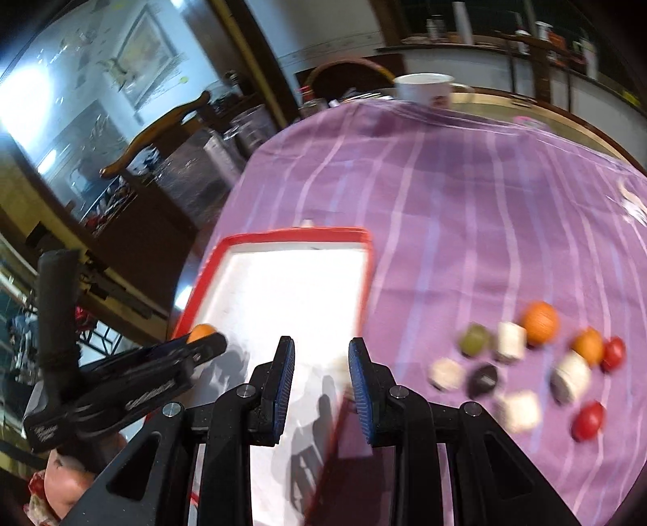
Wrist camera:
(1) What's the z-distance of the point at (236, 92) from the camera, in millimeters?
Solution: 1094 millimeters.
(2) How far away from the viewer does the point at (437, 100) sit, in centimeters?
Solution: 29.9 centimeters.
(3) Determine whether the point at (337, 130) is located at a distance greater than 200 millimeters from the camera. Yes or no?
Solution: Yes.
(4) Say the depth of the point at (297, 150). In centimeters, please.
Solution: 36.2 centimeters.
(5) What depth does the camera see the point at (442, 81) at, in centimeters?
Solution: 27.2 centimeters.
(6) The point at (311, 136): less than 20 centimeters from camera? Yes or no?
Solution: No.
